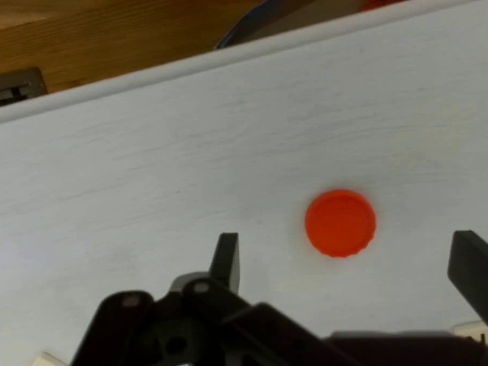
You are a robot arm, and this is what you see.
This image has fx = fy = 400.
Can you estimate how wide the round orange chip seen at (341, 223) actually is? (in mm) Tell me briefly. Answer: For the round orange chip seen at (341, 223), the width is 33 mm.
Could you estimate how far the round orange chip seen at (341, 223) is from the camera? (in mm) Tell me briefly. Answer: The round orange chip seen at (341, 223) lies at roughly 183 mm from the camera.
